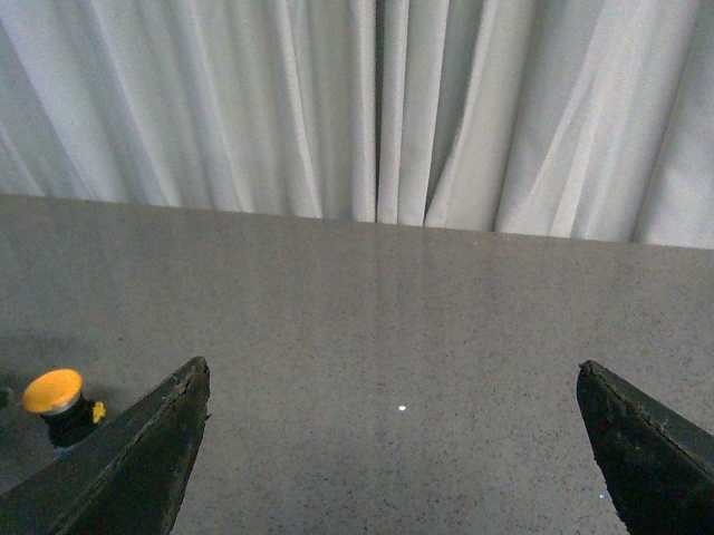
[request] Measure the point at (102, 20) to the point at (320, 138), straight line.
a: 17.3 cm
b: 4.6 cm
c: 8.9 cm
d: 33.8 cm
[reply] d
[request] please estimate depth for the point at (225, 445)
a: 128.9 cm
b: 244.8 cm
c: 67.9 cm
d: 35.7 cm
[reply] d
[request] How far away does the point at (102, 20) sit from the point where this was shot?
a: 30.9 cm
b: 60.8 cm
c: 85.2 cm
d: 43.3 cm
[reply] b
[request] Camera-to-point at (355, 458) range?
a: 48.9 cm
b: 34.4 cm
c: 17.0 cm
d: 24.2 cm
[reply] b
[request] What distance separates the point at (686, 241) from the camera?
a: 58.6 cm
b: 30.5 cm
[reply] a
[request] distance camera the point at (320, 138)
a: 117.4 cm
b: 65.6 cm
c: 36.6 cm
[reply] b
